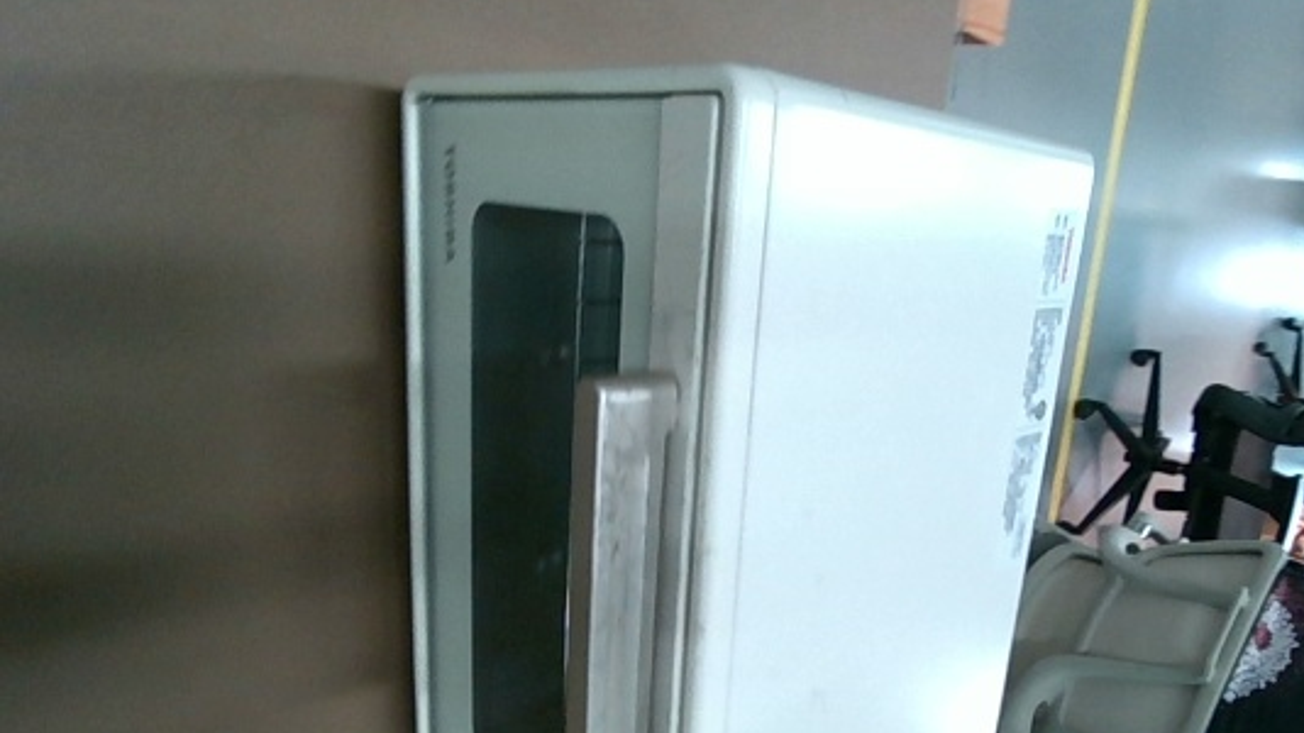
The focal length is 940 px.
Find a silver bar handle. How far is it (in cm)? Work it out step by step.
Location: (616, 592)
Edge pixels: (566, 594), (654, 599)
Span in the image = √((654 − 566)² + (599 − 594)²) = 88 px
Real span ≈ 2.5 cm
Depth = focal length × real span ÷ span in the image = 940 × 2.5 ÷ 88 = 26.7 cm
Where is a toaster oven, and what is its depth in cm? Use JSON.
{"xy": [855, 458], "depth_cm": 30.8}
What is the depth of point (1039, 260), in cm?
36.5
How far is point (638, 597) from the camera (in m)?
0.276
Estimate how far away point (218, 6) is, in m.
0.319
